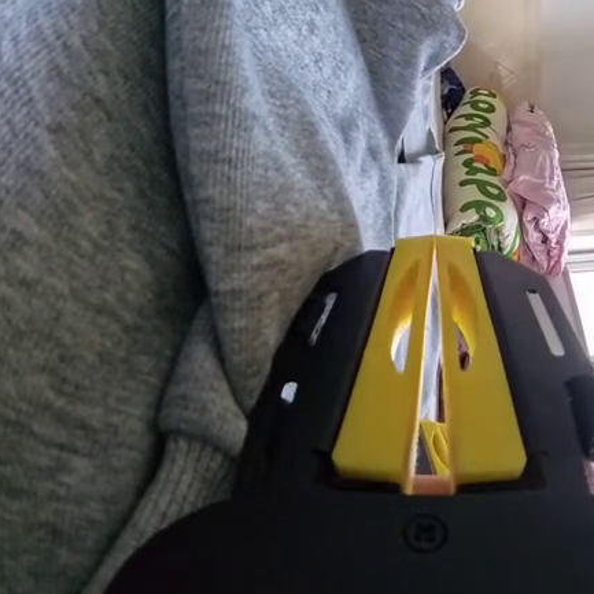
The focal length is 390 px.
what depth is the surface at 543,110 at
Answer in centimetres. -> 196 centimetres.
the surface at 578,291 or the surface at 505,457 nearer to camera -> The surface at 505,457.
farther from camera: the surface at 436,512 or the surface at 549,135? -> The surface at 549,135.
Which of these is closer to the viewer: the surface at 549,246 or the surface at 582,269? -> The surface at 549,246.
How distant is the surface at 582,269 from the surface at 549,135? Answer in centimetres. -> 90 centimetres.
